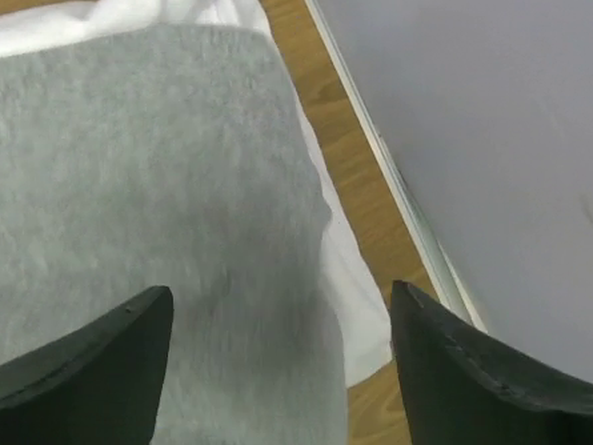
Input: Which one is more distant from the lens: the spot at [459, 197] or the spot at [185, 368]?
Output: The spot at [459, 197]
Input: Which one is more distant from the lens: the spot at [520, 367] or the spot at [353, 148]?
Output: The spot at [353, 148]
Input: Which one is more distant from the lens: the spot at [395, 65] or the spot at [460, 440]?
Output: The spot at [395, 65]
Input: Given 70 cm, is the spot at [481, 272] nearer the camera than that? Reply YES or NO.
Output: YES
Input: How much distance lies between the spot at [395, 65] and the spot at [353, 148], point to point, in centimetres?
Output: Around 5 cm
